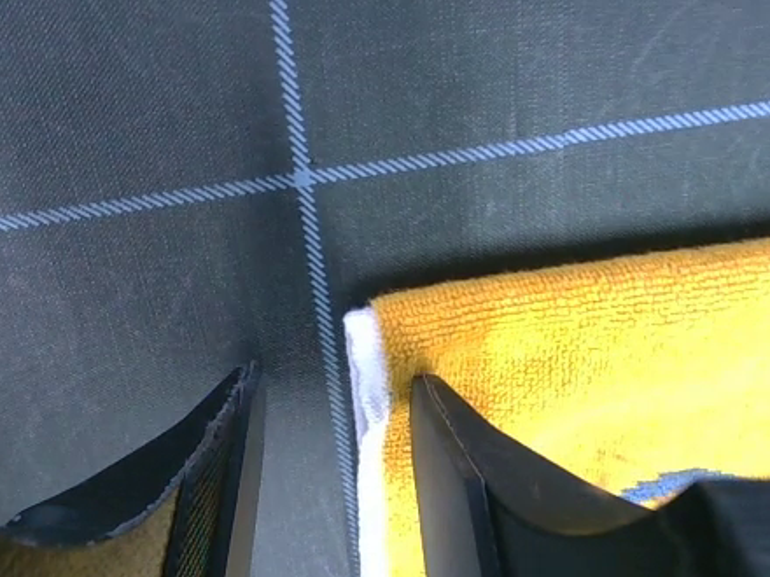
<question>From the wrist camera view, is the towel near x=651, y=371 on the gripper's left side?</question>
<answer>No</answer>
